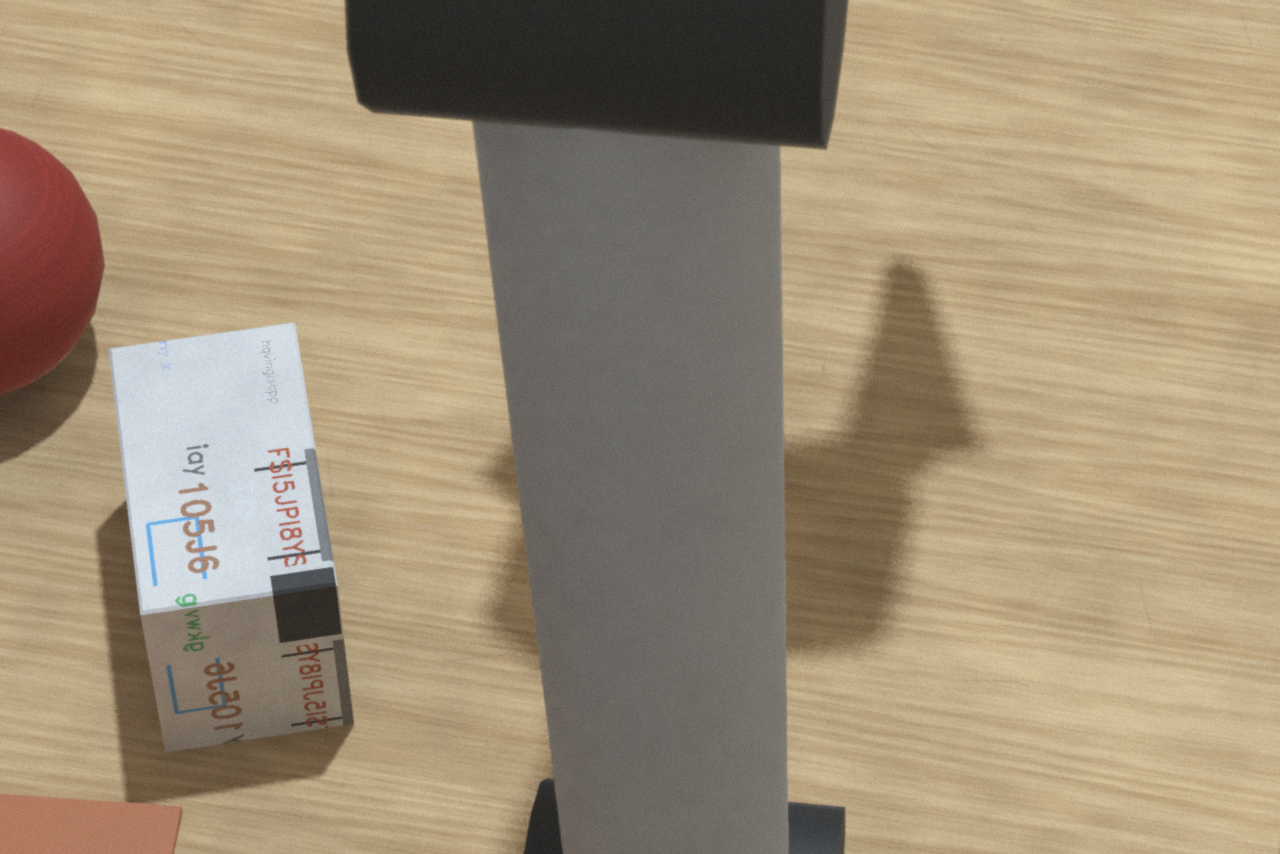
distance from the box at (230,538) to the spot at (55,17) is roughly 28 centimetres
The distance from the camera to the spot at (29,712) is 106 centimetres.
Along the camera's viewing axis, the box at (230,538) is 102 centimetres out.
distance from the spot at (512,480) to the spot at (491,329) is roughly 6 centimetres
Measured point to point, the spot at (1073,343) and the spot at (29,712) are 32 centimetres apart.
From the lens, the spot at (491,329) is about 115 centimetres away.
